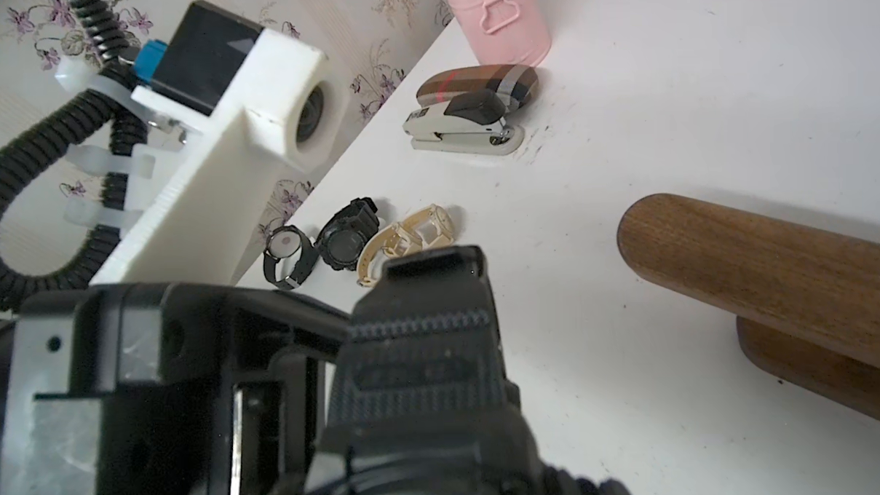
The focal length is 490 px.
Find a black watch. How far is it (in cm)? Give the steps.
Location: (354, 225)
Edge pixels: (328, 265), (369, 199)
Size in the image = sqrt((369 - 328)^2 + (265 - 199)^2) = 78 px
Actual size: about 8.0 cm
Distance = focal length * actual size / size in the image = 490 * 8.0 / 78 = 50.3 cm
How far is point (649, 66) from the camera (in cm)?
49.1
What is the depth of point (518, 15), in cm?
53.5
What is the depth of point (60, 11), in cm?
50.6
